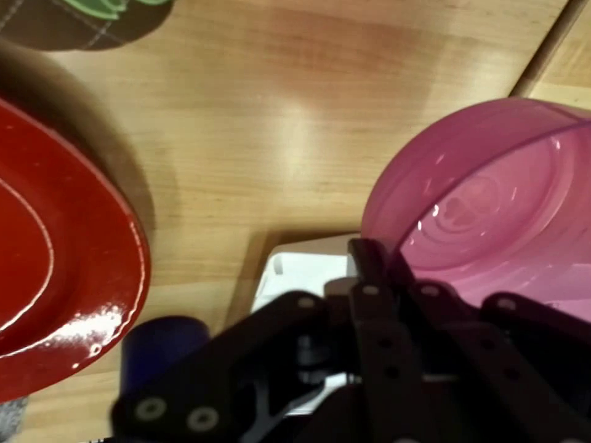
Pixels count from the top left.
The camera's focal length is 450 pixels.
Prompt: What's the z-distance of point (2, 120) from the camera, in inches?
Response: Looks like 6.5 in.

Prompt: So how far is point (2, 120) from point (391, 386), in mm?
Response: Around 164 mm, point to point.

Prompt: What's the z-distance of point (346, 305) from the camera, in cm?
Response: The depth is 12.7 cm.

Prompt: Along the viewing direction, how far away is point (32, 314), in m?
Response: The depth is 0.261 m.

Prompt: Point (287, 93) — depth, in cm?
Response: 21.6 cm from the camera.

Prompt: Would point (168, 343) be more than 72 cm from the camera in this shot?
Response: No.

